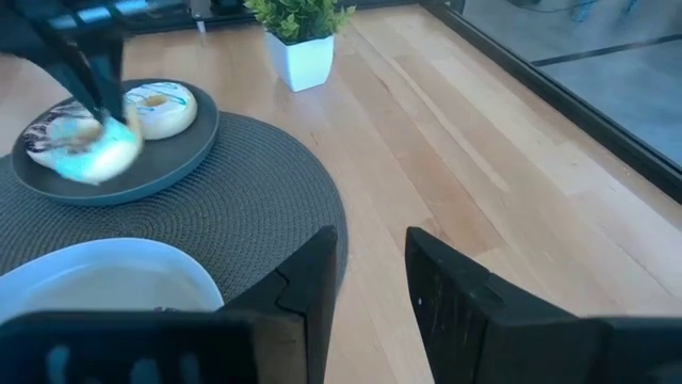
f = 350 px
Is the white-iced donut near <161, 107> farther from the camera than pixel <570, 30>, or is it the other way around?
Pixel <570, 30>
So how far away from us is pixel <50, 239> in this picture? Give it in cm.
Around 29.7 centimeters
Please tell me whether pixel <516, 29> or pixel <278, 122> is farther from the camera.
Pixel <516, 29>
